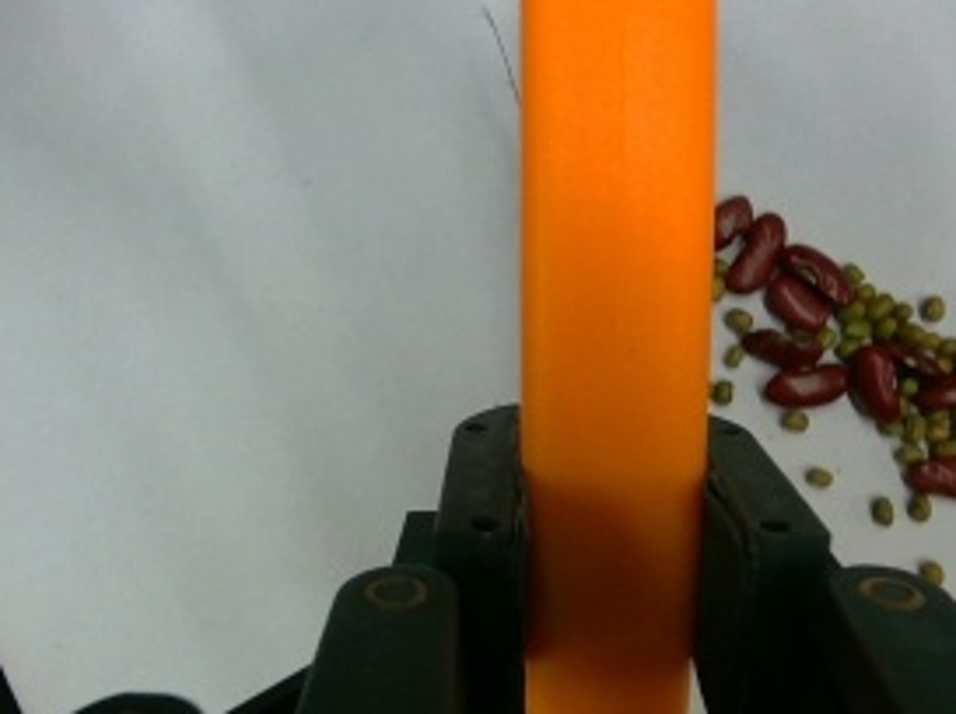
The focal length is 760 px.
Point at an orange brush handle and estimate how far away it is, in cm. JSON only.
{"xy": [618, 54], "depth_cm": 7.4}
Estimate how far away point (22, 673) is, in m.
0.176
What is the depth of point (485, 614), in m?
0.073
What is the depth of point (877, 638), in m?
0.062
